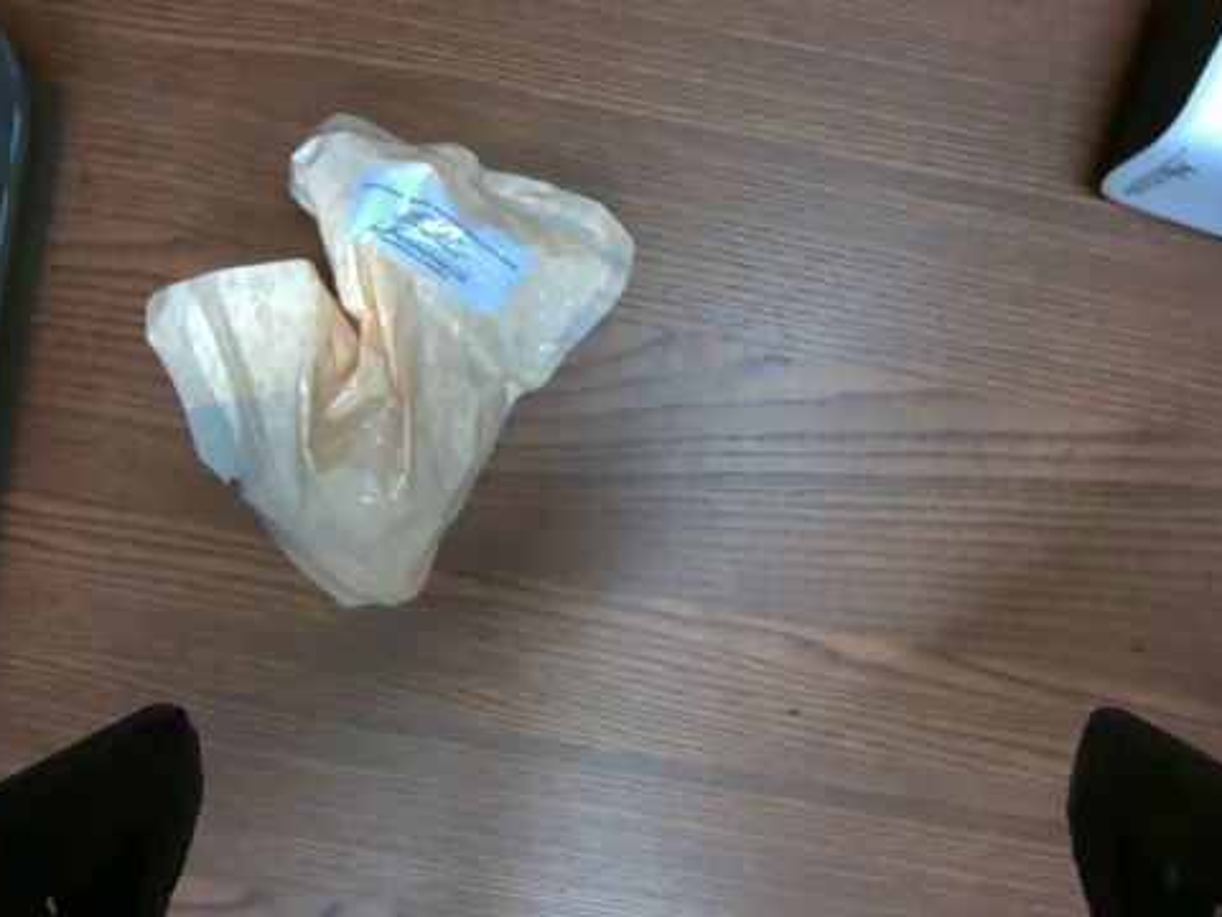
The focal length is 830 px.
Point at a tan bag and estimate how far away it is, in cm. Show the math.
Pixel: (347, 396)
Edge pixels: (247, 501), (477, 162)
Size in pixels = sqrt((477 - 247)^2 + (501 - 162)^2) = 410 px
True size ≈ 16.1 cm
Distance from the camera = focal length * true size / size in pixels = 830 * 16.1 / 410 = 32.6 cm
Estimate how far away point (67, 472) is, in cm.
35.9
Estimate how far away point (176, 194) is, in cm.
35.4
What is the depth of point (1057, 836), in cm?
39.9
